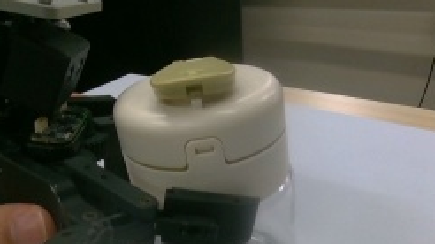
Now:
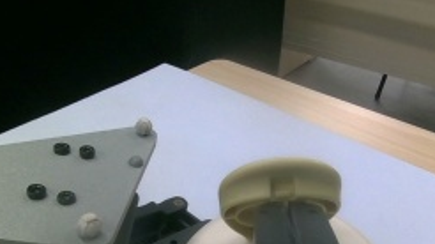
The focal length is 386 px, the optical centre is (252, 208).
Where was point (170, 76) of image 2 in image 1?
[135, 81]
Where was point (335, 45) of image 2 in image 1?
[294, 76]
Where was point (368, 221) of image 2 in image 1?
[308, 152]
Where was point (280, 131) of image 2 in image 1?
hidden
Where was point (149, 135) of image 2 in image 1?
out of view
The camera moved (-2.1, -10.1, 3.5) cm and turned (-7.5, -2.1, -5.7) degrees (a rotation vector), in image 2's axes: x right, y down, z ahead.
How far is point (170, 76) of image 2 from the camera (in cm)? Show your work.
Match in image 1: (135, 81)
Lens distortion: small
Without the rotation = (135, 81) rotated by (7.5, 2.1, 5.7) degrees = (161, 13)
Shift in y = 13 − 76 = -63 px
Pixels from centre = 13 − 208 = -195 px
Depth = (focal length × move down − pixels from centre × move ahead) ÷ shift = (386 × (-10.1) − (-195) × 3.5) ÷ (-63) = (-3898.6 − (-682.5)) ÷ (-63) = -3216.1 ÷ (-63) = 51.0 cm
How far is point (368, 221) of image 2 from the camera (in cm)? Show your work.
Match in image 1: (308, 152)
Lens distortion: small
Without the rotation = (308, 152) rotated by (7.5, 2.1, 5.7) degrees = (332, 105)
Shift in y = 105 − 221 = -116 px
Pixels from centre = 105 − 208 = -103 px
Depth = (focal length × move down − pixels from centre × move ahead) ÷ shift = (386 × (-10.1) − (-103) × 3.5) ÷ (-116) = (-3898.6 − (-360.5)) ÷ (-116) = -3538.1 ÷ (-116) = 30.5 cm
